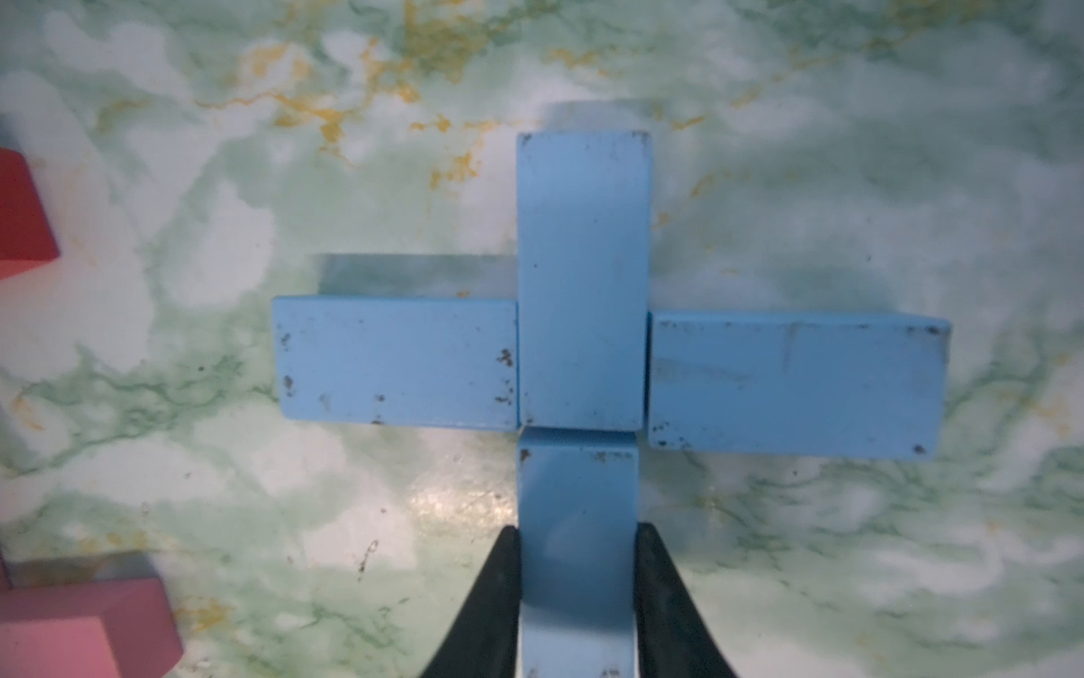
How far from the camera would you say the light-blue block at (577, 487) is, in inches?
About 3.4 inches from the camera.
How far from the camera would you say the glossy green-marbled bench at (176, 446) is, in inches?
About 4.6 inches from the camera.
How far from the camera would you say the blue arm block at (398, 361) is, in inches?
About 3.6 inches from the camera.
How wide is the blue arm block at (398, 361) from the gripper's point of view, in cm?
Around 2.9 centimetres across.
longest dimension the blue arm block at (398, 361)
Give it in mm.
60 millimetres or so.
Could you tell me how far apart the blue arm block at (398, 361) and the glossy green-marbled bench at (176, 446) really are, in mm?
roughly 89 millimetres
